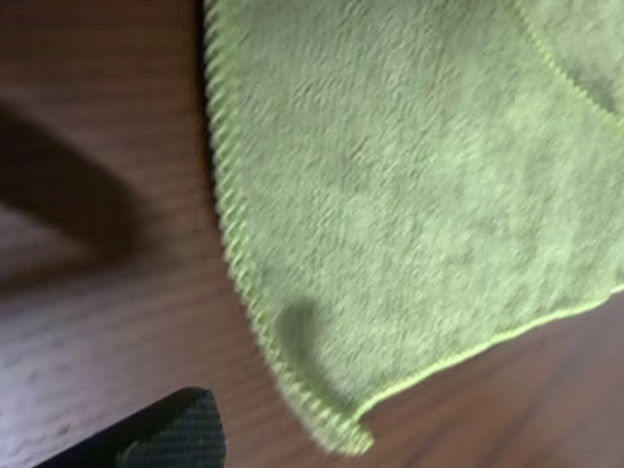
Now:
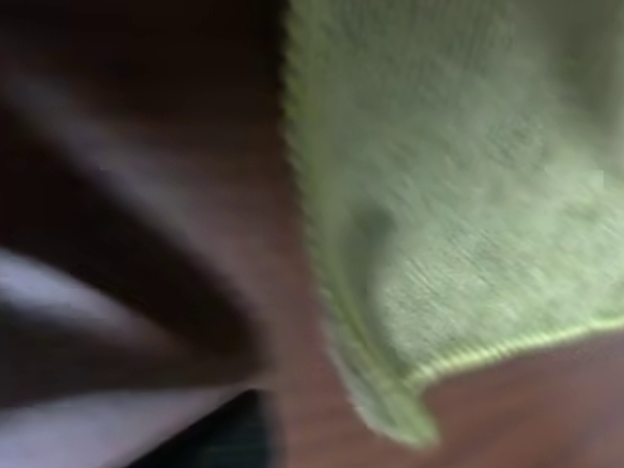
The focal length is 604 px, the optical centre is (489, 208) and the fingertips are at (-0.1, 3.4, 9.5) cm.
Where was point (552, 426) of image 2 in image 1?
[486, 424]
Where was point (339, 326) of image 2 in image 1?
[293, 385]
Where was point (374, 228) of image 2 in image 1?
[304, 312]
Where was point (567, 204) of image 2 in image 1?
[447, 257]
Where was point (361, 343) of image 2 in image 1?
[312, 392]
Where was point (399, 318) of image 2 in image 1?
[339, 370]
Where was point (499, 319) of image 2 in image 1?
[416, 352]
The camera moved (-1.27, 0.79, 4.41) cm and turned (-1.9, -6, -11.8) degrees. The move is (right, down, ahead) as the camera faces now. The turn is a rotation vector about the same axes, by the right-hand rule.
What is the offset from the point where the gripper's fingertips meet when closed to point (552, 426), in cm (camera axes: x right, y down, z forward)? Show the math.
Same point in image 1: (486, 424)
Lens distortion: small
With the camera's turn undone = (486, 424) rotated by (1.9, 6, 11.8) degrees = (507, 403)
Shift in x = 507 - 552 = -45 px
Pixels from centre = 507 - 489 = 18 px
Depth = (focal length * move right - pixels from centre * move ahead) / shift = (604 * (-1.27) - 18 * 4.41) / (-45) = (-767.08 - 79.38) / (-45) = -846.46 / (-45) = 18.8 cm
Right of the camera = (x - centre x) * depth / focal length = (552 - 489) * 18.8 / 604 = 2.0 cm
Down from the camera = (y - centre y) * depth / focal length = (426 - 208) * 18.8 / 604 = 6.8 cm
From the fingertips = (right, down, depth) - fingertips = (2.0, 6.8, 18.8) - (-0.1, 3.4, 9.5) = (2.1, 3.4, 9.3) cm
Between the fingers? no
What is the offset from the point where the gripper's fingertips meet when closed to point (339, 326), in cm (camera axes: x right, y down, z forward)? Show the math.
Same point in image 1: (293, 385)
Lens distortion: small
With the camera's turn undone = (293, 385) rotated by (1.9, 6, 11.8) degrees = (333, 323)
Shift in x = 333 - 339 = -6 px, too small to triangulate
Estimated depth ≈ 9.2 cm
Right of the camera = (x - centre x) * depth / focal length = (339 - 489) * 9.2 / 604 = -2.3 cm
Down from the camera = (y - centre y) * depth / focal length = (326 - 208) * 9.2 / 604 = 1.8 cm
From the fingertips = (right, down, depth) - fingertips = (-2.3, 1.8, 9.2) - (-0.1, 3.4, 9.5) = (-2.2, -1.6, -0.3) cm
Between the fingers? maybe
